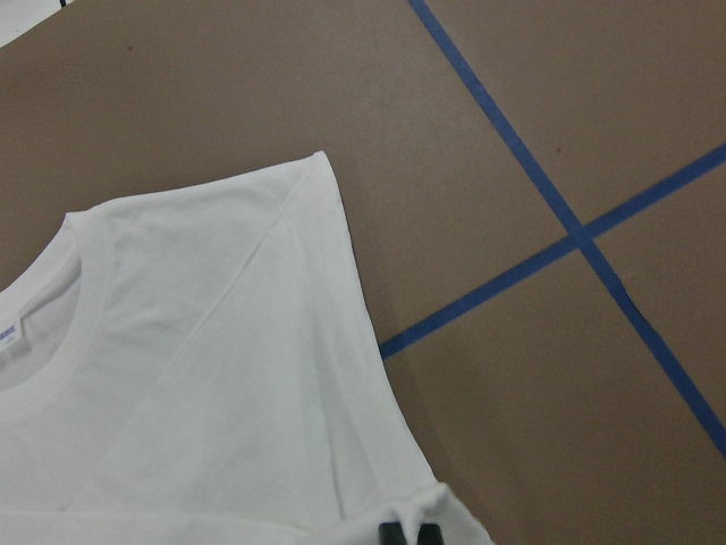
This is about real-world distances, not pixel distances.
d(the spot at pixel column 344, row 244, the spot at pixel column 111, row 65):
10.3 in.
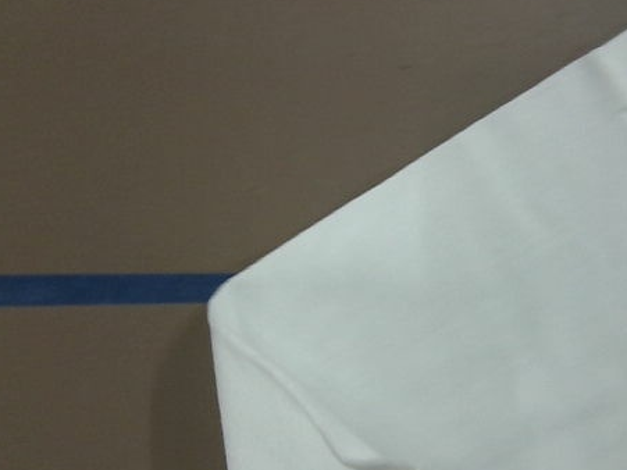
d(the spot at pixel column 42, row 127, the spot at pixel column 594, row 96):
7.0 in.
